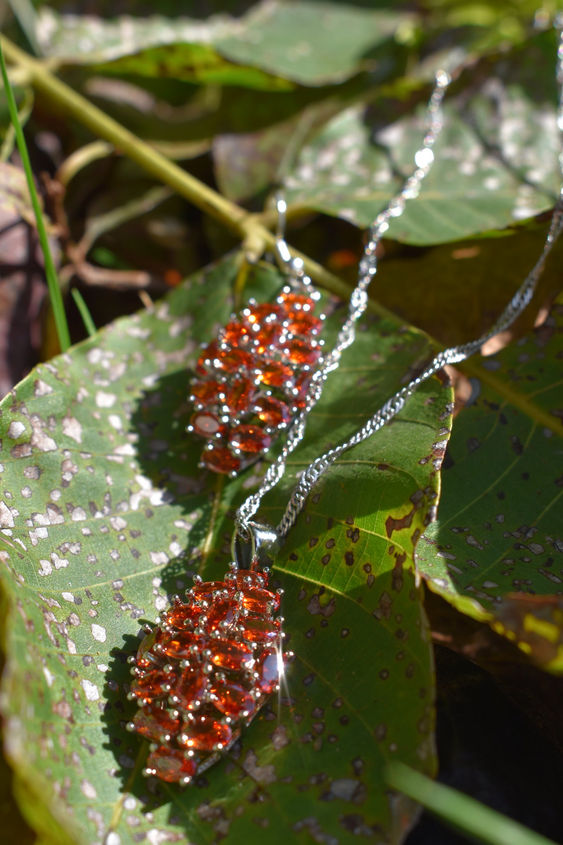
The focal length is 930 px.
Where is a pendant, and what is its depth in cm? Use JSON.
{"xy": [210, 664], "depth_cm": 9.6}
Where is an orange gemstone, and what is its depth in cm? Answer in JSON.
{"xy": [204, 733], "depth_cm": 9.3}
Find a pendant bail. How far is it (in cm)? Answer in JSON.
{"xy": [255, 547], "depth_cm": 10.5}
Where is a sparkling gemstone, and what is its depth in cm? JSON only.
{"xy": [170, 765], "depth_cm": 9.0}
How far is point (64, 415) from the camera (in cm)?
11.2
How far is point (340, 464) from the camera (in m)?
0.11
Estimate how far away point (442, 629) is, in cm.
11.0
